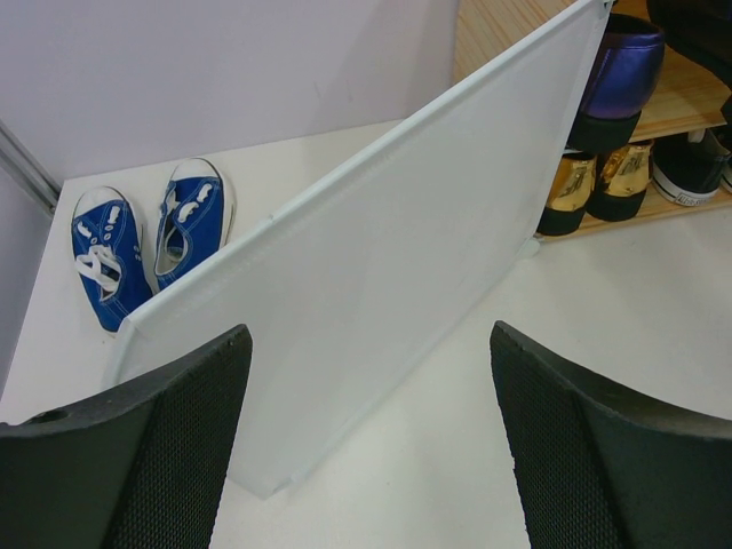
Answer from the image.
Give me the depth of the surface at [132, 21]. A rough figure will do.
It's roughly 54 cm from the lens.
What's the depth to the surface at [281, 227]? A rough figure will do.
That's 19 cm.
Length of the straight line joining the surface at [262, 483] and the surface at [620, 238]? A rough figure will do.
It's about 50 cm.
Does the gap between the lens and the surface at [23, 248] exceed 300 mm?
Yes.
